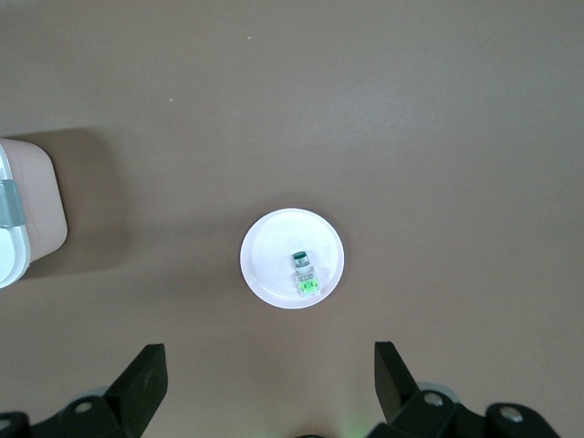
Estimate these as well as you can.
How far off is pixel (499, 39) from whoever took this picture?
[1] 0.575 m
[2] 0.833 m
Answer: [1]
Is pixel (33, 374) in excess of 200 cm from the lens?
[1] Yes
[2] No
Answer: [2]
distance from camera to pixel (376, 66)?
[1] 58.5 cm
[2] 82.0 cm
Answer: [1]
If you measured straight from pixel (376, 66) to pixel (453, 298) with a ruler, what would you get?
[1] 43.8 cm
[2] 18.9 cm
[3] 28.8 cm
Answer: [1]
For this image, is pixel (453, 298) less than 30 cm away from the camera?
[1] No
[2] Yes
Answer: [1]
